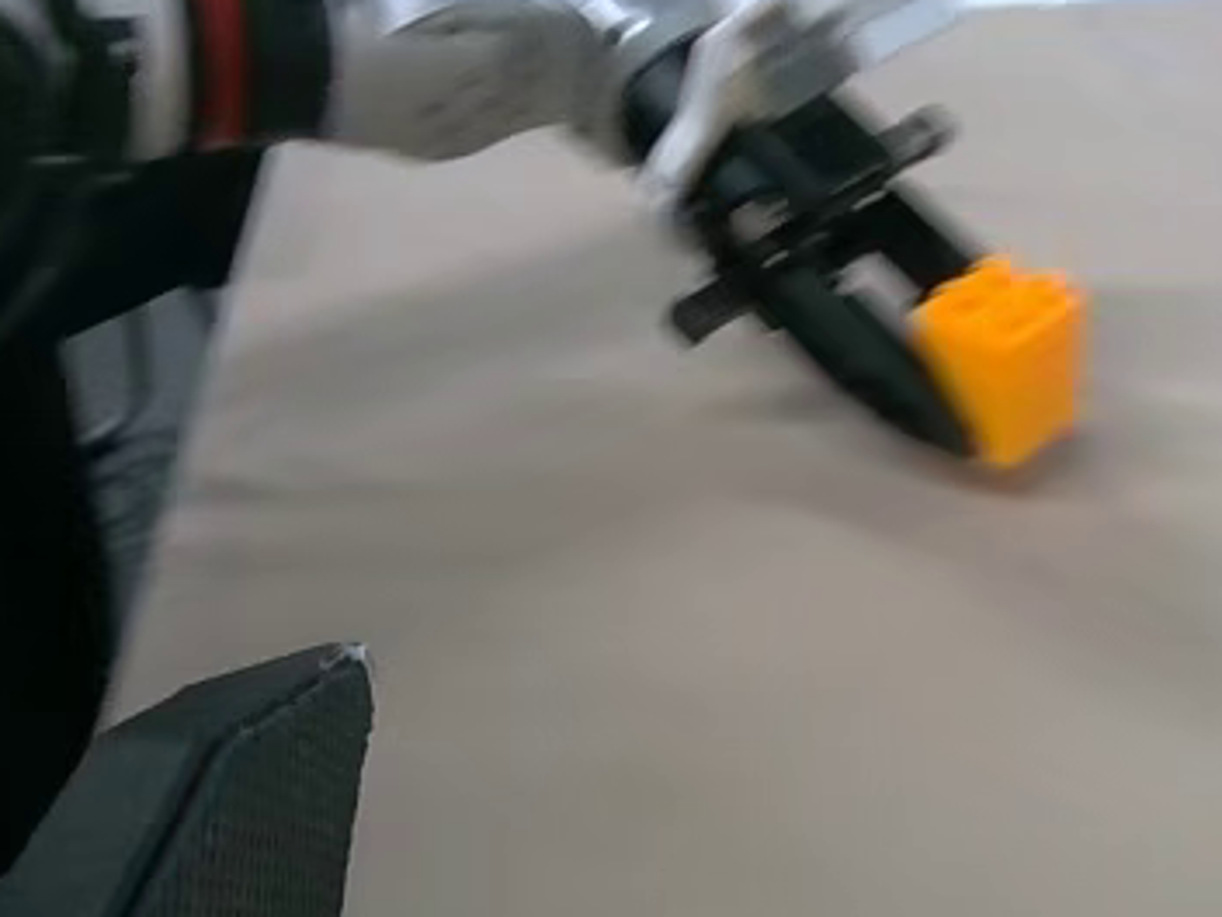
Query: Judging by the image, how wide do you think the orange-yellow cube is?
Result: about 40 mm
Query: Report the depth value at the orange-yellow cube.
Result: about 344 mm
